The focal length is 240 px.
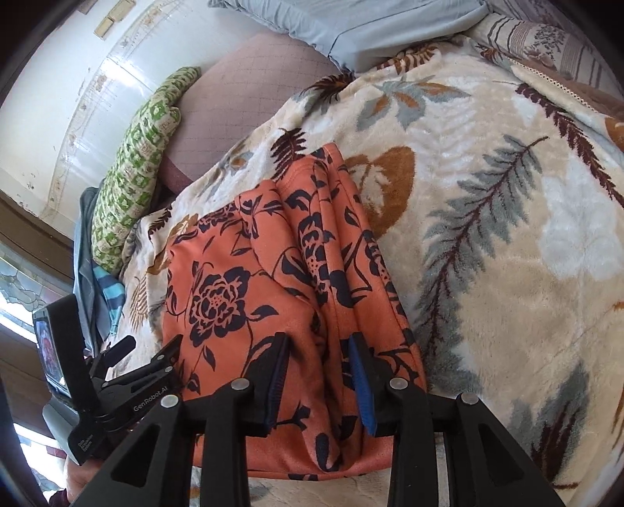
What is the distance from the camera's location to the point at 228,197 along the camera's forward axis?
1.143 ft

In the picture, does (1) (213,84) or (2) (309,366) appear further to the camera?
(1) (213,84)

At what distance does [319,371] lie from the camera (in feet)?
0.364

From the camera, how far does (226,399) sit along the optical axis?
2.62 inches

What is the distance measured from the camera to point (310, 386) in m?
0.105

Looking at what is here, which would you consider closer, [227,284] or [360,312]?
[360,312]

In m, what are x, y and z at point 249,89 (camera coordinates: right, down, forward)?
(-0.140, -0.387, 0.376)

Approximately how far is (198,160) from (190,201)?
0.398ft

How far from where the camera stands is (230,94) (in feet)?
1.250

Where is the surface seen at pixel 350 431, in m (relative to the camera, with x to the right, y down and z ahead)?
(0.016, 0.073, 0.093)

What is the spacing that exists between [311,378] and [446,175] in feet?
0.613

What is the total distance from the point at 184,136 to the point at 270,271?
0.500 m

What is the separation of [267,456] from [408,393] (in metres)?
0.077

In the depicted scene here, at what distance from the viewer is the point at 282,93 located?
391 millimetres

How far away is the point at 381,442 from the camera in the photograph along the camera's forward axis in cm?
8.5

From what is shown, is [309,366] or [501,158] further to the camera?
[501,158]

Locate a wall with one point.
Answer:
(75, 95)

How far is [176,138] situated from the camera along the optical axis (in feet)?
1.399
